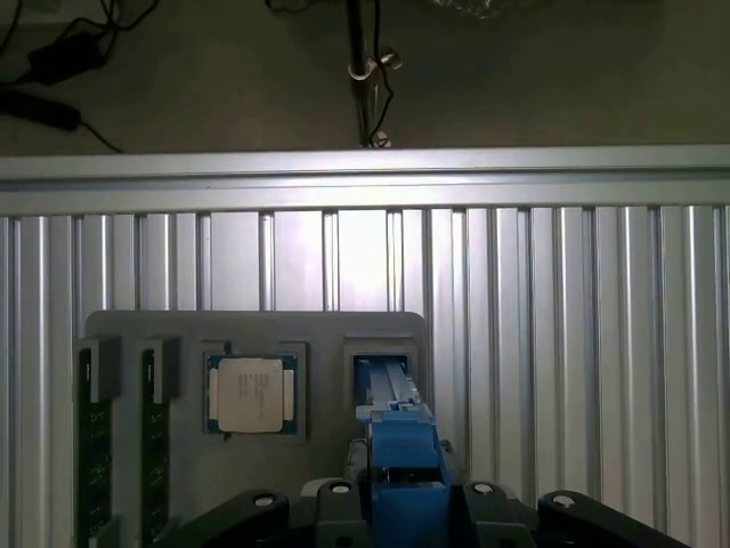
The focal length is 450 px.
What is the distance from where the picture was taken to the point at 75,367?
241 millimetres

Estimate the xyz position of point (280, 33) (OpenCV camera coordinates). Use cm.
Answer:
(-21.4, -62.3, 113.1)

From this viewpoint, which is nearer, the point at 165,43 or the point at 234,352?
the point at 234,352

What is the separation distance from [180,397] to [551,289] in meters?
0.23

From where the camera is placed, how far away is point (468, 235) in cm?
27.6

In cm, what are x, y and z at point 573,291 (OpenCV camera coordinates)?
(12.8, 0.8, 27.4)

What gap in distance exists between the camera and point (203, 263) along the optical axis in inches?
10.95

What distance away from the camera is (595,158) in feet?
0.90

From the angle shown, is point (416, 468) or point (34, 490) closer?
point (416, 468)

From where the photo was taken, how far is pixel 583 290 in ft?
0.90

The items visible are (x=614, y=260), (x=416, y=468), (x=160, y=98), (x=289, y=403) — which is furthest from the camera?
(x=160, y=98)

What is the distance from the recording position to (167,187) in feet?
0.91

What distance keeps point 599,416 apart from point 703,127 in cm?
117.0

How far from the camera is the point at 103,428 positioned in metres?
0.26

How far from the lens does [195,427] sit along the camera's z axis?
26.6 centimetres

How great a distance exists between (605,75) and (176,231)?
1191mm

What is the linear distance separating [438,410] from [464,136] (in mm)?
947

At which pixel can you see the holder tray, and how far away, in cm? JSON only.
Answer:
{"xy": [319, 332], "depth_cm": 26.6}
